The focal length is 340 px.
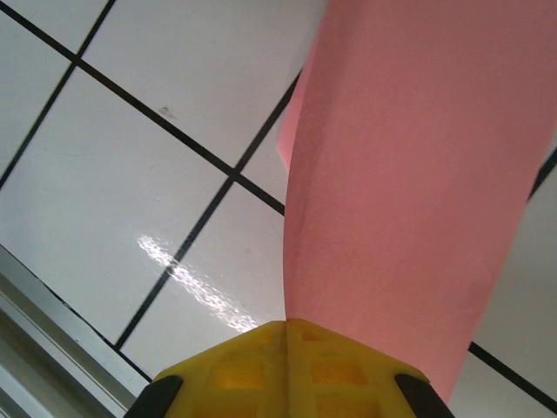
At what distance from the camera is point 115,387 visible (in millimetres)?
159

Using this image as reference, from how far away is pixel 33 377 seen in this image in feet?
0.547

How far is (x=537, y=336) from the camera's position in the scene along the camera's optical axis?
128mm

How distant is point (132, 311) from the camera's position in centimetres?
16.0

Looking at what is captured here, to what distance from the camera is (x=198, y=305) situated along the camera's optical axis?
0.154 metres

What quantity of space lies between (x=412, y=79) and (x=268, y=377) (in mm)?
124

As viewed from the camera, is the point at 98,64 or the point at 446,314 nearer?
the point at 446,314

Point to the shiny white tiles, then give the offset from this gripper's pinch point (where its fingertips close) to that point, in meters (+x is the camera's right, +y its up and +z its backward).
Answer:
(113, 165), offset (-0.080, 0.057, -0.070)

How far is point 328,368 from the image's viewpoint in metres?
0.071

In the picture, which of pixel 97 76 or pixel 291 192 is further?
pixel 97 76

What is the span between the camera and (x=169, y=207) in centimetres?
15.7

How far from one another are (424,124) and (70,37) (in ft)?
0.565

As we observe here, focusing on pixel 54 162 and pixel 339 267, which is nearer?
pixel 339 267

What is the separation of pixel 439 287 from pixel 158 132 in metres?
0.138

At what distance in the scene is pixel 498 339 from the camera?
13.1 centimetres

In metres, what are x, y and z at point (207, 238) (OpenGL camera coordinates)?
(-0.031, -0.011, -0.153)

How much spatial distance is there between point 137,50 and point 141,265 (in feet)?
0.332

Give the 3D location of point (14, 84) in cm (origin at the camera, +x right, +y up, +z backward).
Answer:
(-13.5, 6.5, -17.4)
